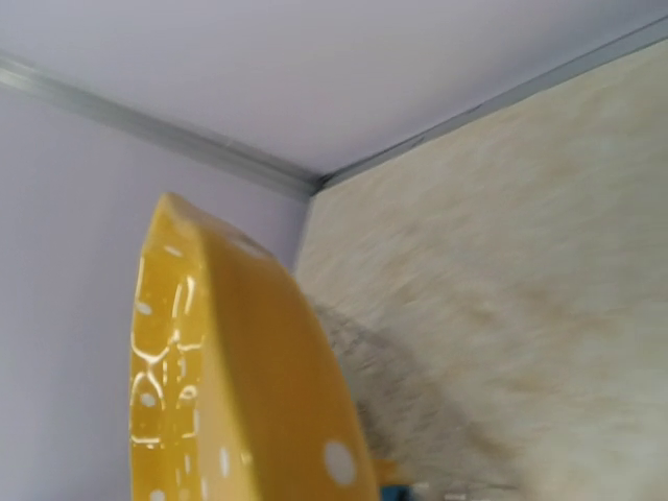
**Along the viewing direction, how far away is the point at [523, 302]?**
Roughly 42.4 cm.

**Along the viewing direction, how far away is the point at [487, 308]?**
Roughly 45.9 cm.

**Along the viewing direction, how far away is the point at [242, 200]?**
Roughly 90.7 cm.

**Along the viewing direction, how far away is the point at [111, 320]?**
Roughly 77.5 cm.

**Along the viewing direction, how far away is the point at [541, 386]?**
Roughly 37.9 cm.

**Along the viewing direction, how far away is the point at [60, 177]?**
Roughly 76.5 cm.

